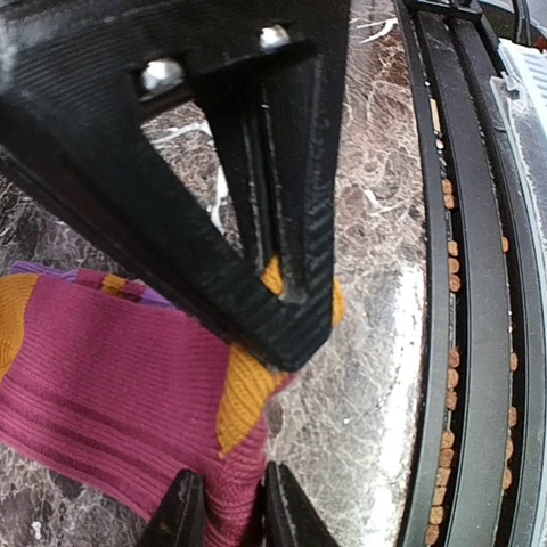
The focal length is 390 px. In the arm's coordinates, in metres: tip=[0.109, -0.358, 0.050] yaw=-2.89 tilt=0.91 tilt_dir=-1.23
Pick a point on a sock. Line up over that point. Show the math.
Sock: at (99, 384)
Spot straight below the gripper: (233, 478)
Error right in the image ≈ -0.054 m
Error up in the image ≈ 0.034 m
Image right, in the arm's axes = (cos(yaw), sin(yaw)) = (cos(-2.89), sin(-2.89)) = (-0.969, -0.249)
Image up, in the arm's axes = (-sin(yaw), cos(yaw)) = (0.249, -0.969)
Move = error right × image right + error up × image up = -0.054 × (-0.969, -0.249) + 0.034 × (0.249, -0.969) = (0.061, -0.020) m
Goal = tip + move = (0.109, -0.358) + (0.061, -0.020) = (0.170, -0.378) m
Distance to move = √(0.061² + (-0.020)²) = 0.064 m
Lined up before moving (within 0.02 m)? 0.064 ≥ 0.02, so no
